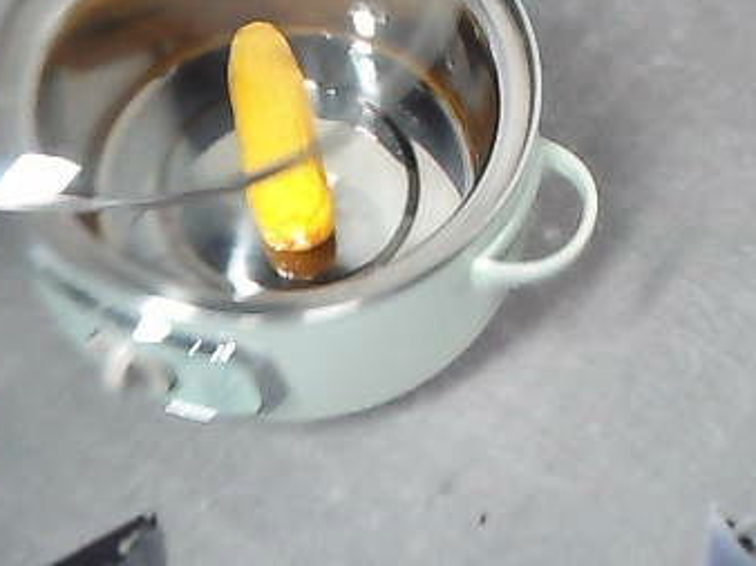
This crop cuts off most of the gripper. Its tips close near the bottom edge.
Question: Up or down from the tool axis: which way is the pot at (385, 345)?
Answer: down

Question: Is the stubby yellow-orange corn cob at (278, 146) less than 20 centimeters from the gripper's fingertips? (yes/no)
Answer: no

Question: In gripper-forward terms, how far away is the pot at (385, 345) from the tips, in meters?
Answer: around 0.291 meters

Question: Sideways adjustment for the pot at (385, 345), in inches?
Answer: 1.1 inches to the left

